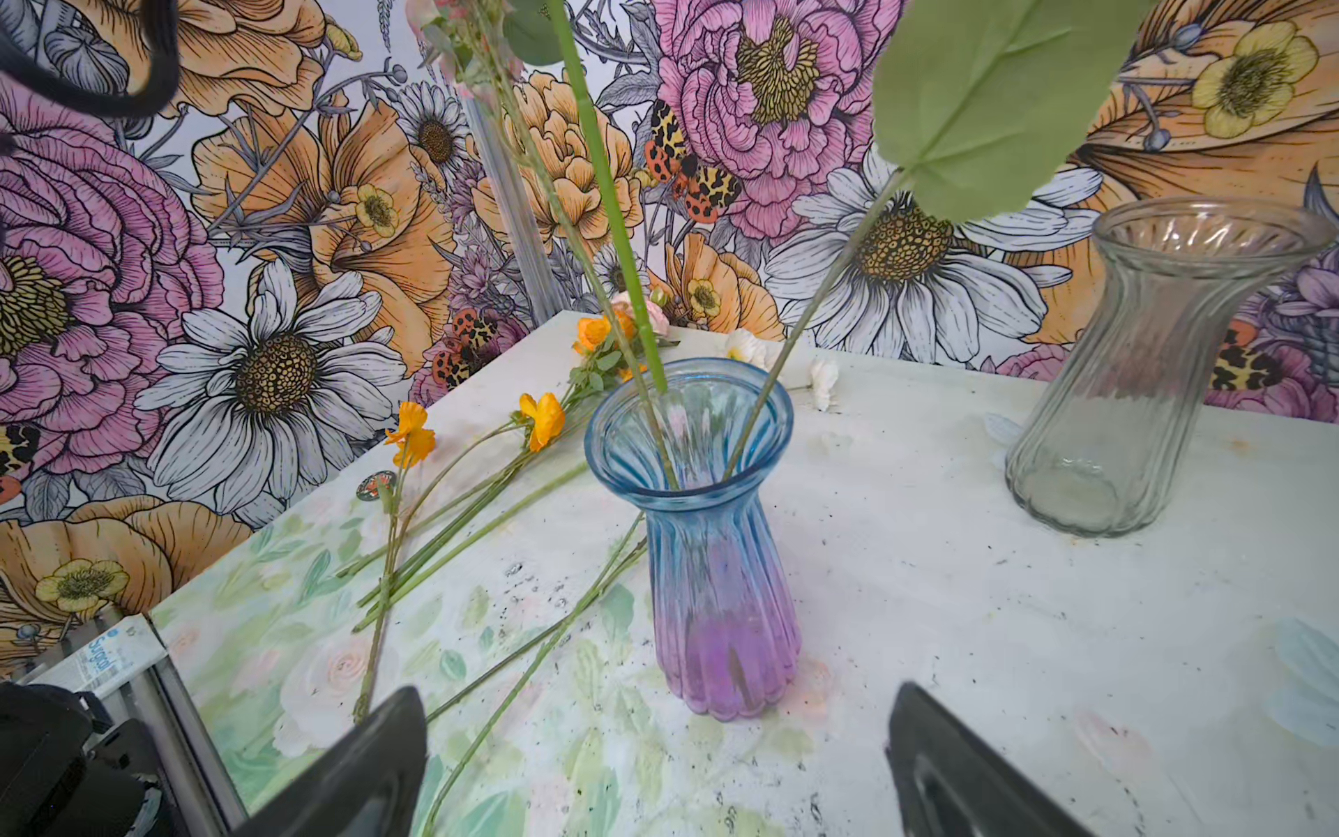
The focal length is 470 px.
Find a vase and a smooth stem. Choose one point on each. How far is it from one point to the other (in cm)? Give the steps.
Vase: at (727, 635), depth ≈ 27.2 cm
Smooth stem: at (899, 178), depth ≈ 17.9 cm
Offset across the image ≈ 20.5 cm
Depth offset = 27.2 − 17.9 = 9.3 cm
Distance = √(offset across the image² + depth offset²) = √(20.5² + 9.3²) = 22.5 cm
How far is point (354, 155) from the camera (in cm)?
64.0
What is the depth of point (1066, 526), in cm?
38.2
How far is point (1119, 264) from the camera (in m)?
0.280
